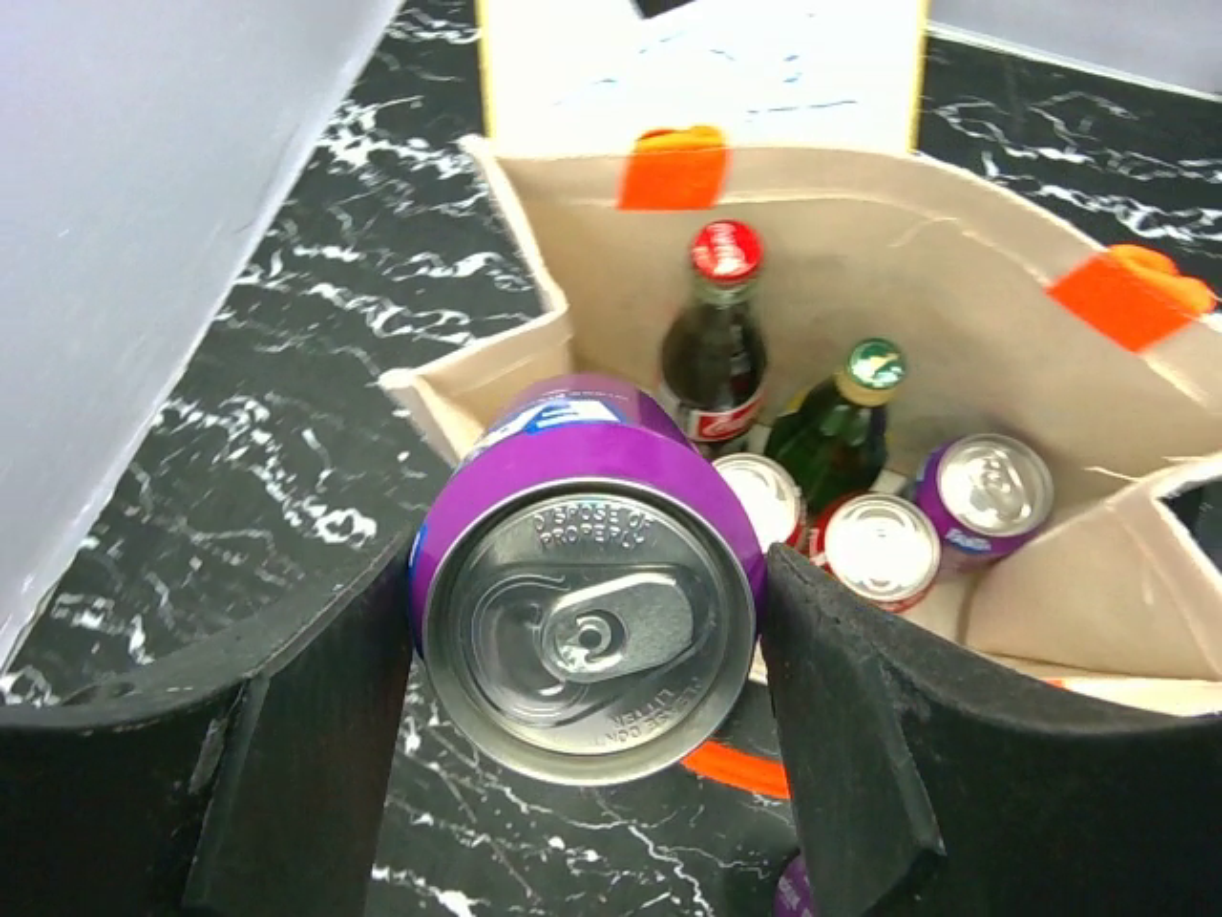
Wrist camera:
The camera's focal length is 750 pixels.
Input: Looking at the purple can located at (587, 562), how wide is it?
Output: 6.2 centimetres
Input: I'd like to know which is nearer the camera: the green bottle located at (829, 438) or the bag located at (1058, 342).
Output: the bag
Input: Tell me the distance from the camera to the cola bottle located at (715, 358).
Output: 33.4 centimetres
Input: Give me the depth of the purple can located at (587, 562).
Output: 11.9 centimetres
